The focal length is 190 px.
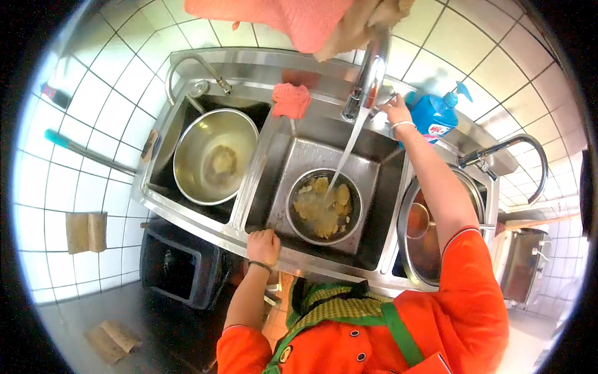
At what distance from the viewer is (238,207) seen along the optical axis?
1.721 feet

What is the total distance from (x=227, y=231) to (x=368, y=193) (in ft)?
1.786

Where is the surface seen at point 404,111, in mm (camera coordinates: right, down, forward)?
(219, -179, 349)

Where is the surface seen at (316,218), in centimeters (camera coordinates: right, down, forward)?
(4.3, 9.1, 70.1)

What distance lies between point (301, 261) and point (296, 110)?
44.9 centimetres

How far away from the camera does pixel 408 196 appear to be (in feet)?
1.635

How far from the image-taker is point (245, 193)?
0.527m

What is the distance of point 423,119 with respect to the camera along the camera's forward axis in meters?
0.400

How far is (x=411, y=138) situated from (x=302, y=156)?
0.518m

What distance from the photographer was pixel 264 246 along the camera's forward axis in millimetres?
467

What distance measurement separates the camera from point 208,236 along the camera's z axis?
0.524 m

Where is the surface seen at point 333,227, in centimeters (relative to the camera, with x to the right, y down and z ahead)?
(10.6, 12.6, 68.9)

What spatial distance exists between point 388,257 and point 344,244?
0.818ft

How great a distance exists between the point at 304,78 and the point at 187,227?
58.8 centimetres

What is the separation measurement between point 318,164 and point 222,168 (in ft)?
1.342

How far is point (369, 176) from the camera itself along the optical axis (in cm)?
75.3

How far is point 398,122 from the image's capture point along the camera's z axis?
0.339 meters

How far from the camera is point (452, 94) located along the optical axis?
29.6cm
